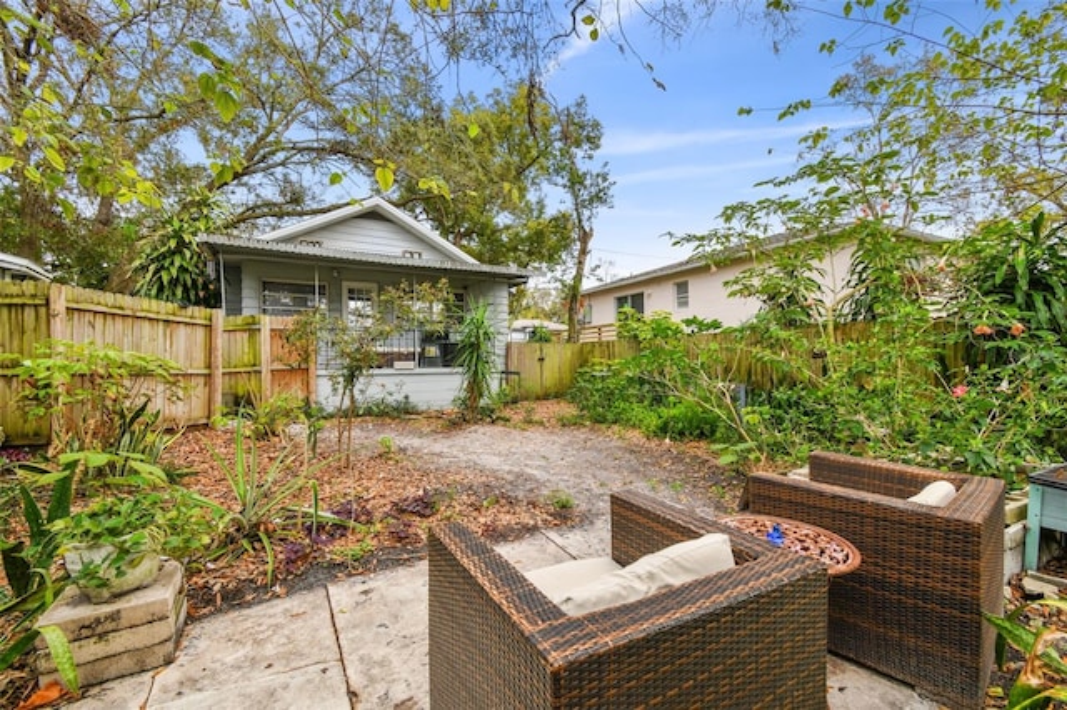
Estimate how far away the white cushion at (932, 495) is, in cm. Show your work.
Endpoints: (907, 500), (956, 489)
Physical size ≈ 21.9 cm
Size in pixels = √((956 − 907)² + (500 − 489)²) = 50 px
Focal length ≈ 450 px
Depth = focal length × physical size ÷ size in pixels = 450 × 21.9 ÷ 50 = 197.1 cm
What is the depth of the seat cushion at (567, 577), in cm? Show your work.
Endpoints: (537, 588), (621, 566)
Physical size ≈ 34.0 cm
Size in pixels = √((621 − 537)² + (588 − 566)²) = 87 px
Depth = focal length × physical size ÷ size in pixels = 450 × 34.0 ÷ 87 = 175.9 cm
